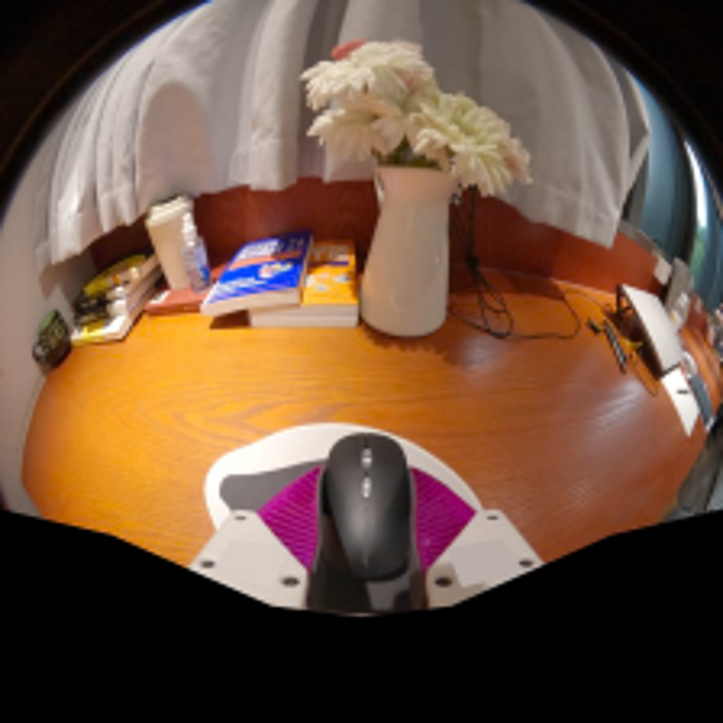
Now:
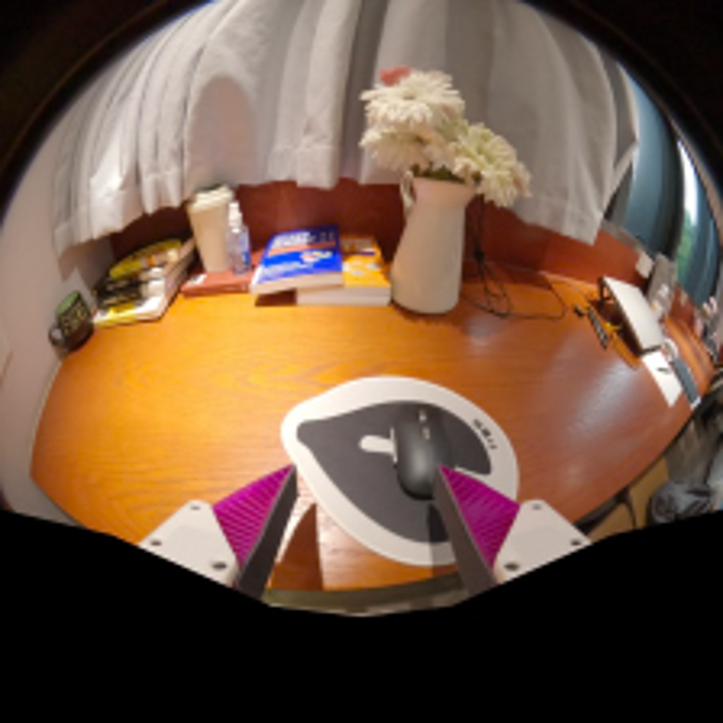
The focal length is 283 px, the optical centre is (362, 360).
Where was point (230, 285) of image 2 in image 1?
[189, 304]
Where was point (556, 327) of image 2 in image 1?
[568, 348]
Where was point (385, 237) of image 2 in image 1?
[367, 243]
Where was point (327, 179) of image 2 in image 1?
[276, 179]
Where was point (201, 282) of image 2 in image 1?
[163, 300]
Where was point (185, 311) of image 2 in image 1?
[147, 332]
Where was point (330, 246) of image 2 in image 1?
[294, 257]
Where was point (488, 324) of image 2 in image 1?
[483, 348]
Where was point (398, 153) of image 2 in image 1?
[348, 135]
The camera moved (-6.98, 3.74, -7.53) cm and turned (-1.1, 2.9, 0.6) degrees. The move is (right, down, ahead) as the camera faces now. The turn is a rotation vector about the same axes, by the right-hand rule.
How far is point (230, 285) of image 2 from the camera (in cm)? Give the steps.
Same point in image 1: (189, 304)
Lens distortion: too large to triangulate
Depth: about 45.0 cm
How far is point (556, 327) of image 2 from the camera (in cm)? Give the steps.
Same point in image 1: (568, 348)
Lens distortion: too large to triangulate
Depth: about 47.0 cm
